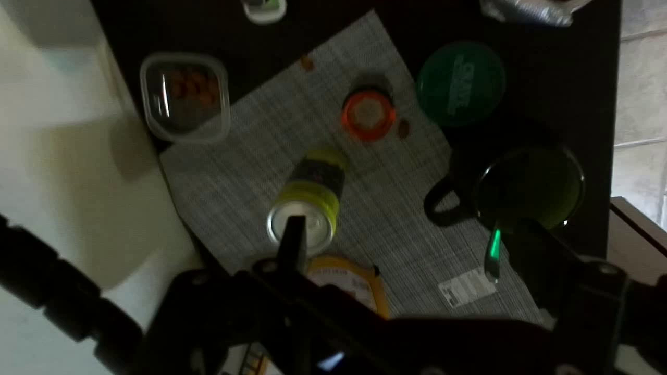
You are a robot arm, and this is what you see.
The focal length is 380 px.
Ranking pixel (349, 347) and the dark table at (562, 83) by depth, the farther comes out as the dark table at (562, 83).
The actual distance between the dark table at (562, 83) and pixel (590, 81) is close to 0.025 m.
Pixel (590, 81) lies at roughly 0.373 m from the camera.
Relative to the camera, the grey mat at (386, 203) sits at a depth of 0.449 m.
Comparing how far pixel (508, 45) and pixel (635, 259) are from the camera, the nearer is pixel (508, 45).
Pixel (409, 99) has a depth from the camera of 0.397 m.
